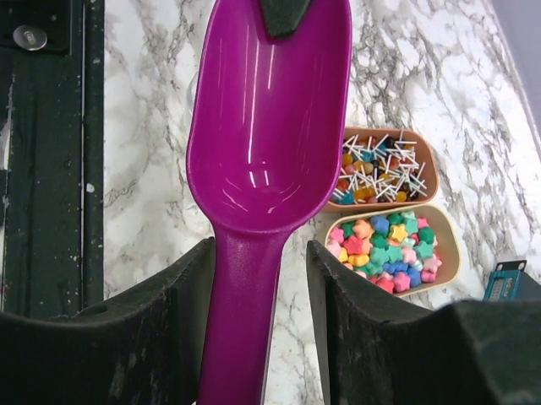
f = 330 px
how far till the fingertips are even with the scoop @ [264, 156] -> Roughly 2.6 cm ahead of the tips.
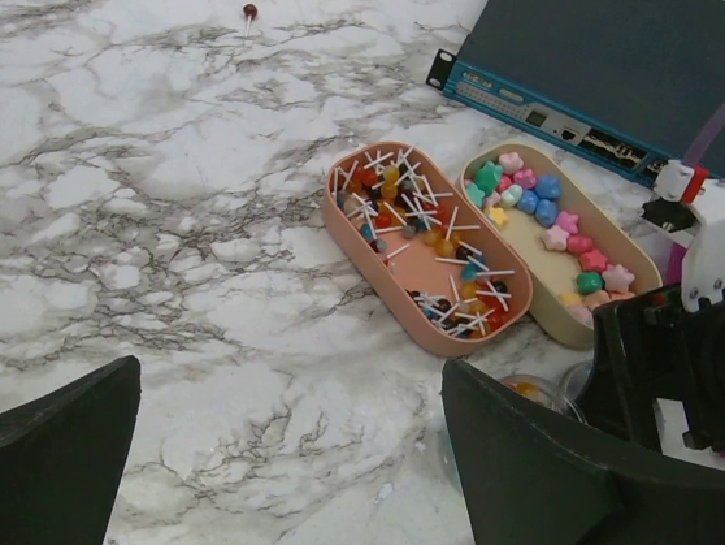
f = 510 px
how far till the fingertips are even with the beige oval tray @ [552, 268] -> Roughly 23.5 cm ahead of the tips.
